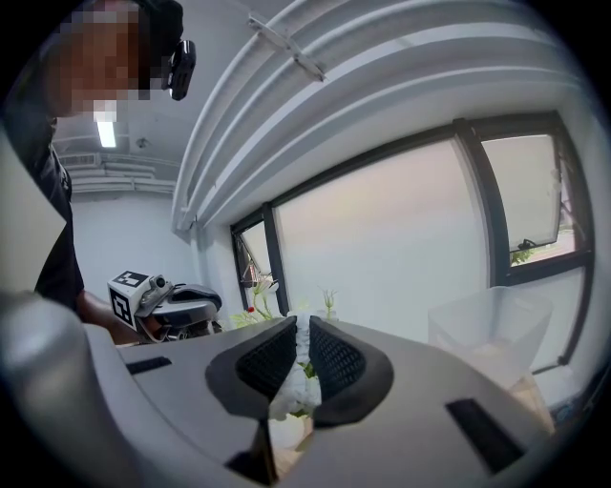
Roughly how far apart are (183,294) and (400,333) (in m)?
1.108

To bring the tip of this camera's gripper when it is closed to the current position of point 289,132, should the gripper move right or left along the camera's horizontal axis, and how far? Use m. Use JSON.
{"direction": "left", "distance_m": 0.083}

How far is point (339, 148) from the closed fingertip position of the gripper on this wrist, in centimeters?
84.4

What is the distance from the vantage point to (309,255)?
115.3 cm

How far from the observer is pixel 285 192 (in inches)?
46.27

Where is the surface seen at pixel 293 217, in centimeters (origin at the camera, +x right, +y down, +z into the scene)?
(-9.6, -22.4, 121.9)

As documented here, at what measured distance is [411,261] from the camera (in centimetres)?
70.9

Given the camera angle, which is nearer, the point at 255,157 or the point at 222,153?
the point at 222,153

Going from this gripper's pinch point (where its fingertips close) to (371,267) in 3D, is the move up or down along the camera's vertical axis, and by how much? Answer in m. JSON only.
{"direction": "down", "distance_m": 0.094}

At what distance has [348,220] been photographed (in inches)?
36.48

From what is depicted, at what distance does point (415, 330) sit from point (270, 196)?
1.467 metres

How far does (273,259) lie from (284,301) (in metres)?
0.414

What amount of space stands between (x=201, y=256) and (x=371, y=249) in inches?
90.16

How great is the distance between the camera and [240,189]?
1149 millimetres

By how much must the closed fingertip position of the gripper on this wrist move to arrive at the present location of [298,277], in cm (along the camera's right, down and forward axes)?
(-5.0, 24.5, 114.8)

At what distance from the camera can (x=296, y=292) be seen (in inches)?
50.63

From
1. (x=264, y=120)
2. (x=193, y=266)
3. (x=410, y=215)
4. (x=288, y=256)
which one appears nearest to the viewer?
(x=264, y=120)

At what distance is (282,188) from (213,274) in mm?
1560

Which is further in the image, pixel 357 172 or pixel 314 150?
pixel 357 172

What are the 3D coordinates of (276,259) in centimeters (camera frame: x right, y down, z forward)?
(-26.3, 14.6, 132.0)

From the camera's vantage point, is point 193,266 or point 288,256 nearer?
point 288,256

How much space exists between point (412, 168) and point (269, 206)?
1.166m

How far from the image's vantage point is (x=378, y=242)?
0.823 m

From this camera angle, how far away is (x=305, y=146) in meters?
0.697

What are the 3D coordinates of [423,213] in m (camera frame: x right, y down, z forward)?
(0.641, -0.168, 0.646)

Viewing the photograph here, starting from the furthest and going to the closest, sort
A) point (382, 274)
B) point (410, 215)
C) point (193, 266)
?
point (193, 266)
point (382, 274)
point (410, 215)

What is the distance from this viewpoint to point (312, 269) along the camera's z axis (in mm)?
1151
